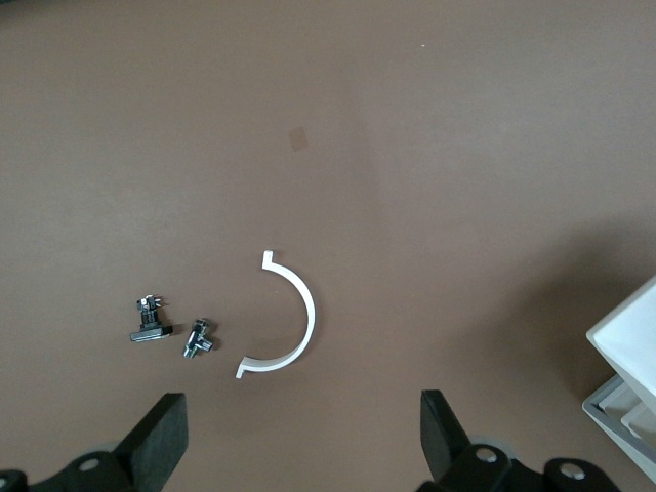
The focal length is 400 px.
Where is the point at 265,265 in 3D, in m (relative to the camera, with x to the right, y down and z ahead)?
(-0.096, 0.023, 0.584)

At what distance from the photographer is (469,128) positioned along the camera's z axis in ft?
1.83

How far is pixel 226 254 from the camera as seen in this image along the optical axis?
59.5 cm

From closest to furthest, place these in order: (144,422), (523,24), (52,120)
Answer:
(144,422) → (523,24) → (52,120)

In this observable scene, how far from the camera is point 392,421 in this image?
0.60 metres

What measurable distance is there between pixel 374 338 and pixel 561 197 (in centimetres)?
33.5

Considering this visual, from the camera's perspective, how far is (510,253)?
569mm

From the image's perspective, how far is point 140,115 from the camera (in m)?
0.58

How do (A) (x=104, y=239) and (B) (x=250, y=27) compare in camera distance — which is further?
(A) (x=104, y=239)

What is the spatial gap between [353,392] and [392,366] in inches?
2.80

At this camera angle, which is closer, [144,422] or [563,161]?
[144,422]

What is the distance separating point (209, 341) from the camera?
59.7cm

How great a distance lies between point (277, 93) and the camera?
1.871 ft

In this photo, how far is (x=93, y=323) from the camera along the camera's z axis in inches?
24.24

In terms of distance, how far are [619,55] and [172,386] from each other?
2.640 feet

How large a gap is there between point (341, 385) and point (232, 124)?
421 mm

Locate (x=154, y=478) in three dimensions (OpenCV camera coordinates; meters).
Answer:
(-0.056, 0.072, 0.125)
